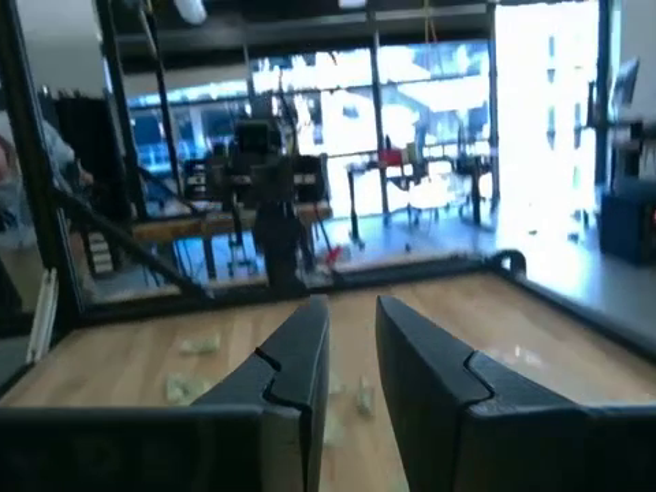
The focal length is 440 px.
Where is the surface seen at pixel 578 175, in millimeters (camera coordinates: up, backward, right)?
(712, -4531, 2536)

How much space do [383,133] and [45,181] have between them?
4328 mm

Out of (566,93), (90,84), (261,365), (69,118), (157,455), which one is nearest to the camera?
(157,455)

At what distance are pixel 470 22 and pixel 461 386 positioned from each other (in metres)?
5.393

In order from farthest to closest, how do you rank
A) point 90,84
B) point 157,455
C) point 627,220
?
point 90,84 > point 627,220 > point 157,455

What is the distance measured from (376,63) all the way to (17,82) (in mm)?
4479

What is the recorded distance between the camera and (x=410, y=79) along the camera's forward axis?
470.9 cm

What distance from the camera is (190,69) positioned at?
4554 mm

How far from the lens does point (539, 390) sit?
64 mm

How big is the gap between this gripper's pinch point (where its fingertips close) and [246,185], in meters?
0.484

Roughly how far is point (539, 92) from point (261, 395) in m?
5.374

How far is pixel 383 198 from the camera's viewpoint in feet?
15.801

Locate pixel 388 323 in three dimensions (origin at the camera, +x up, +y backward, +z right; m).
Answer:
(-0.016, -0.093, 0.013)

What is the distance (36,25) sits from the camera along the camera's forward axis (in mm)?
3716

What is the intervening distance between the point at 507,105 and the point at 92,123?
4.008 m

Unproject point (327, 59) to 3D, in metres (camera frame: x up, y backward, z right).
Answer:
(1.955, -4.652, -0.010)

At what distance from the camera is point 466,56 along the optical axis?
185.68 inches

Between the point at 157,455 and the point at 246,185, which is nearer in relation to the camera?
the point at 157,455

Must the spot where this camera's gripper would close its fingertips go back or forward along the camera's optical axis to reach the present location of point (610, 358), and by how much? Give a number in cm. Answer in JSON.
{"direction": "forward", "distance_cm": 37.7}

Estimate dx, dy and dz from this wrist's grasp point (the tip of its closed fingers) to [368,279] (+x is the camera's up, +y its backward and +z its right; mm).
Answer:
(-41, -682, 63)

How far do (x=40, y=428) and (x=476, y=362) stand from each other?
2.38 inches

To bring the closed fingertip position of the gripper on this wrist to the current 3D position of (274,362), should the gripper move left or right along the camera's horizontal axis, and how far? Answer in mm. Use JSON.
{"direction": "left", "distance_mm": 17}

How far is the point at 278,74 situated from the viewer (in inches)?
182.85

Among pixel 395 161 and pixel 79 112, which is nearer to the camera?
pixel 79 112

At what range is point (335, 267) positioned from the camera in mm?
843

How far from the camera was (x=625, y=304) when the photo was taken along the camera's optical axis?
259.0 cm

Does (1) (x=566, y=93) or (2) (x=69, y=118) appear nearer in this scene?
(2) (x=69, y=118)
